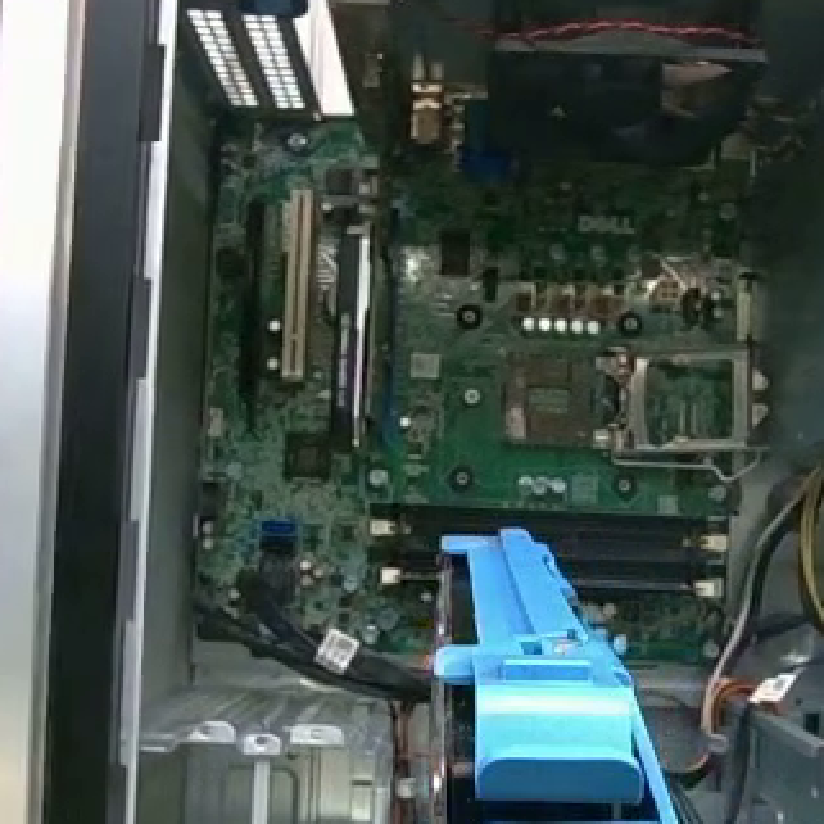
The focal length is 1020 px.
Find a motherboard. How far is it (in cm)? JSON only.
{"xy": [455, 345], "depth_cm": 47.2}
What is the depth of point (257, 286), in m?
0.465
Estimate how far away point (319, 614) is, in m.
0.467
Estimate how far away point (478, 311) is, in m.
0.471
